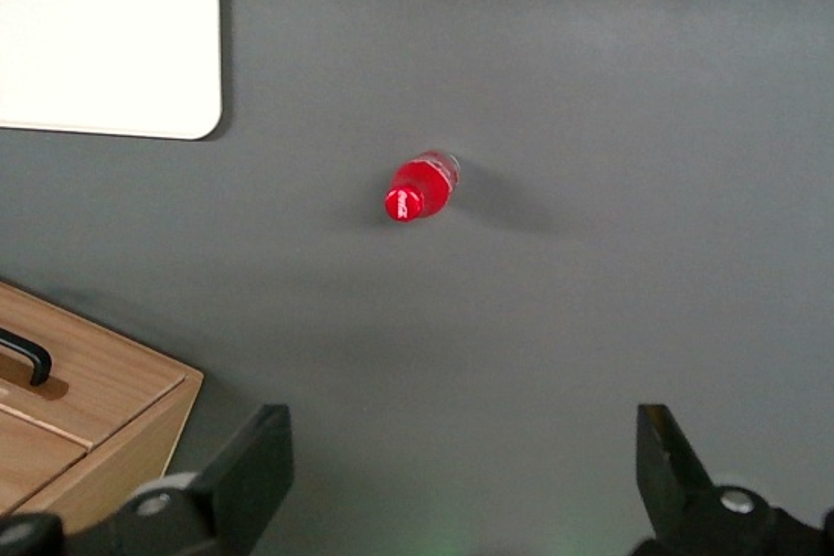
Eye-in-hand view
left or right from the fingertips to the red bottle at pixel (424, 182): left
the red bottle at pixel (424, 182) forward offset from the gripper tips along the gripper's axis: 32.8 centimetres
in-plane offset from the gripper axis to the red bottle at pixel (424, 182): 4.9 centimetres left; 3.7 centimetres up
